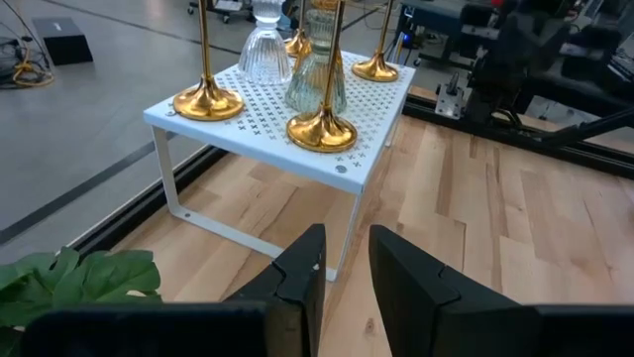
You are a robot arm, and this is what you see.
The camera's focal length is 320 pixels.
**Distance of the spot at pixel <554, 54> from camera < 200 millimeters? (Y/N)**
N

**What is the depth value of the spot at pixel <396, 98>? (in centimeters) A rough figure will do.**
40 centimeters

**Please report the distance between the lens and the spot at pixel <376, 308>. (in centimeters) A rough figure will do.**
32 centimeters

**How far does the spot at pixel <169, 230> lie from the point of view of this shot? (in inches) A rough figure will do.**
15 inches

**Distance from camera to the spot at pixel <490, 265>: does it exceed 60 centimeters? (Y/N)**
N

